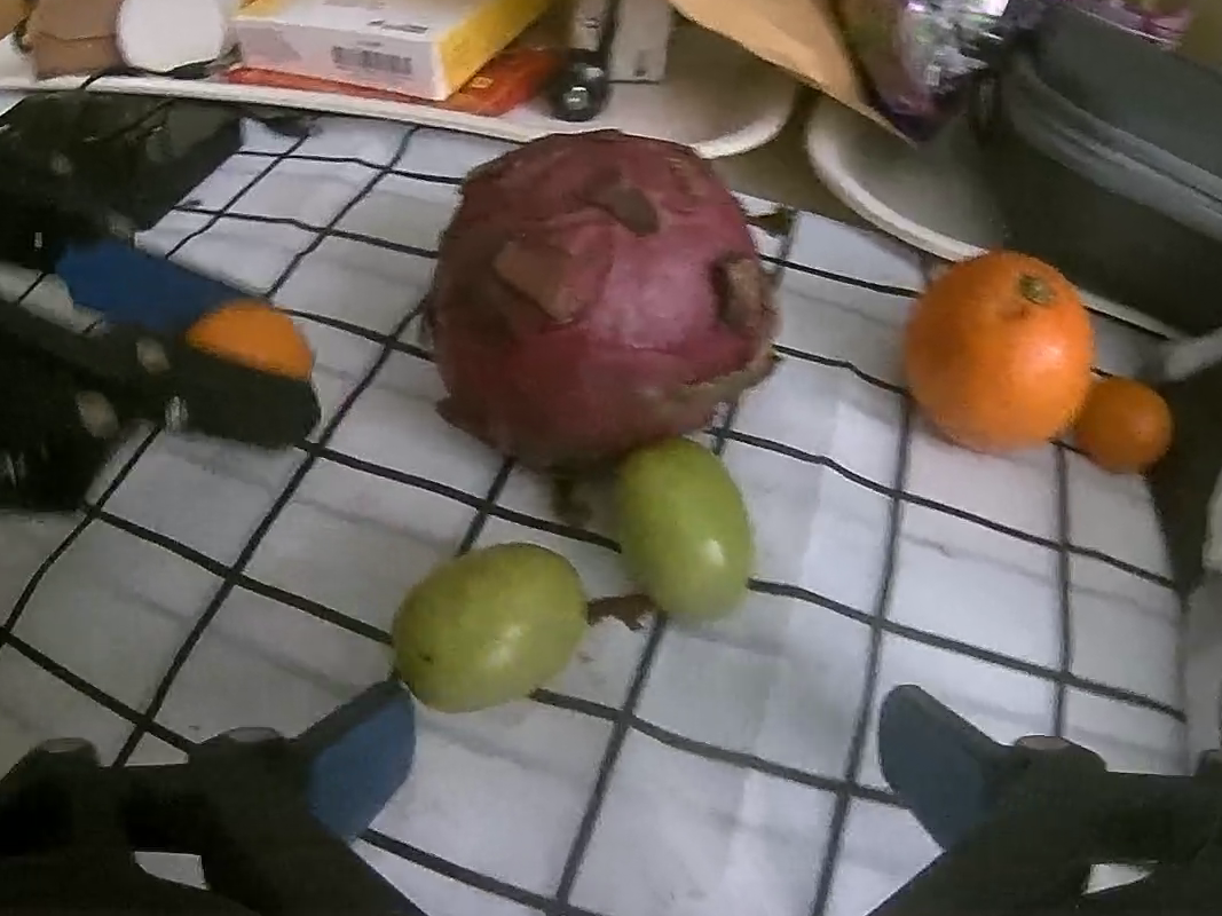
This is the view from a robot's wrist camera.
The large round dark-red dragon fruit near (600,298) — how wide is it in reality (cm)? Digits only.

7.6

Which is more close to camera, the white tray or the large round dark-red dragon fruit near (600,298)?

large round dark-red dragon fruit

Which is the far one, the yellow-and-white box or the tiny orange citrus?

yellow-and-white box

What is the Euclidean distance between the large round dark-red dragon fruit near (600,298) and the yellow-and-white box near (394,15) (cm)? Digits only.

22.0

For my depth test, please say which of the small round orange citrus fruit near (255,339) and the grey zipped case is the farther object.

grey zipped case

